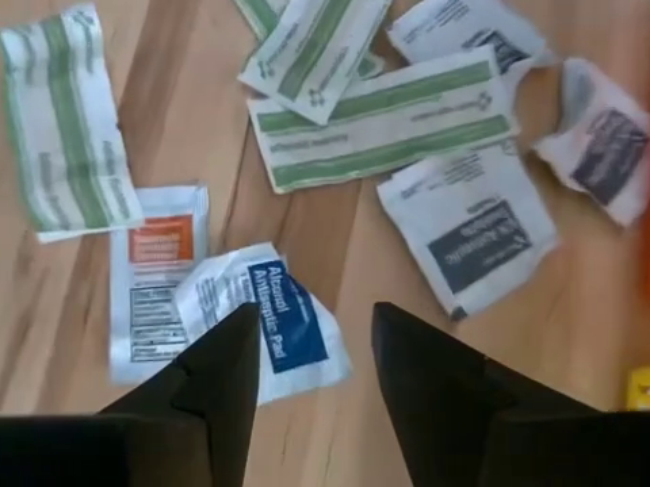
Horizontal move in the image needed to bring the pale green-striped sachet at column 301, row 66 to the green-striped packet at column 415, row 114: right.
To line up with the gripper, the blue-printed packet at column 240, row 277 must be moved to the right in this image.
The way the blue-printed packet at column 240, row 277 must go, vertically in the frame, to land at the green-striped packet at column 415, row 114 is up.
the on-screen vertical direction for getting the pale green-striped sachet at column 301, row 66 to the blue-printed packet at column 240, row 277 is down
